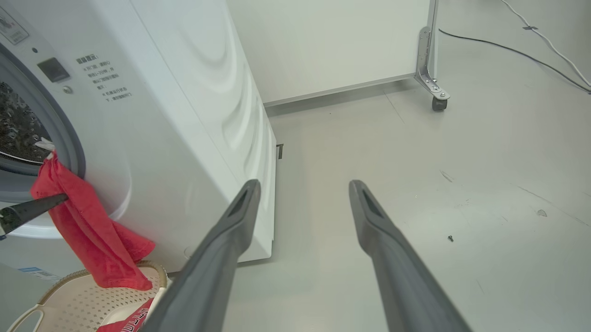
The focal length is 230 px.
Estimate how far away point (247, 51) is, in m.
0.739
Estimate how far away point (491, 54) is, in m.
0.943
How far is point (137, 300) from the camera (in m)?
0.469
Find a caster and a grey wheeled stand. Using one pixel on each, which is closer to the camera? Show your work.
Caster: pixel (440, 104), depth ≈ 72.5 cm
Grey wheeled stand: pixel (421, 75), depth ≈ 81.2 cm
Comparison: 72.5 < 81.2
Closer to the camera: caster
